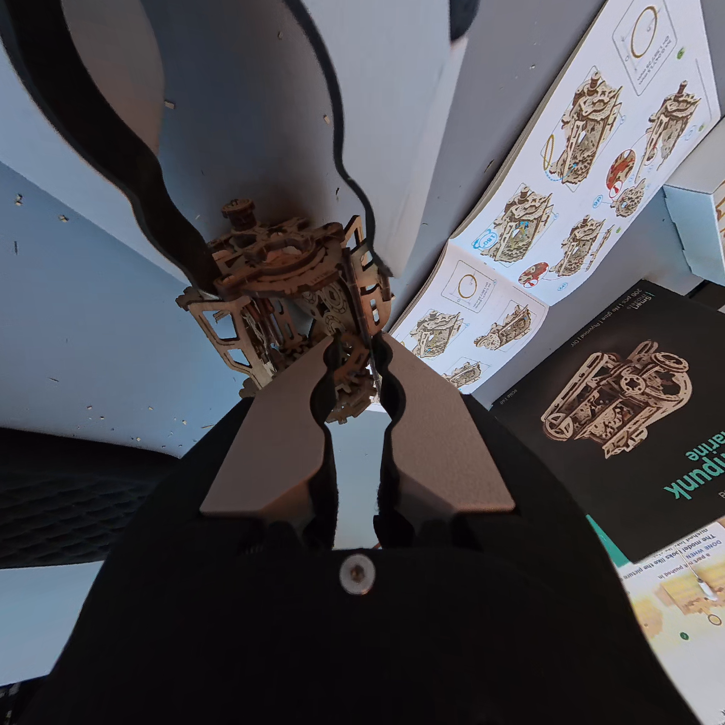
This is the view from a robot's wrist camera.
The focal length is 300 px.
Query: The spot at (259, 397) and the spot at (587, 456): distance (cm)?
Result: 30.5 centimeters.
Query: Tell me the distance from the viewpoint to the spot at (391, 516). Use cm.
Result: 35.6 centimeters.
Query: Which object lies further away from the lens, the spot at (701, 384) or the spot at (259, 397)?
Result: The spot at (701, 384).
